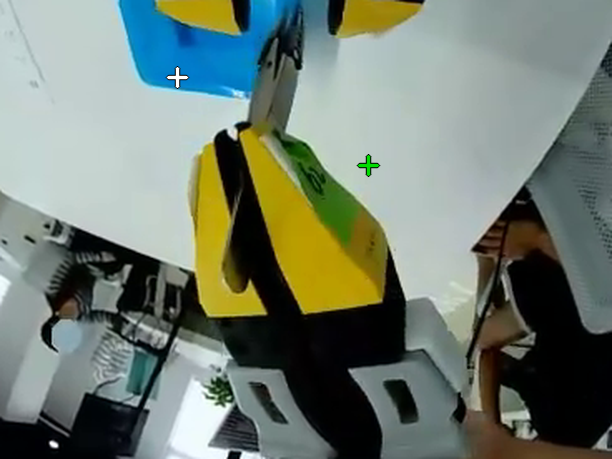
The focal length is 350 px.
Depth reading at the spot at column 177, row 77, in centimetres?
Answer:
23.6
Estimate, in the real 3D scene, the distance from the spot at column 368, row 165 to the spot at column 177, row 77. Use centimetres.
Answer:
19.2
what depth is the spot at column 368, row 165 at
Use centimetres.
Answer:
33.1
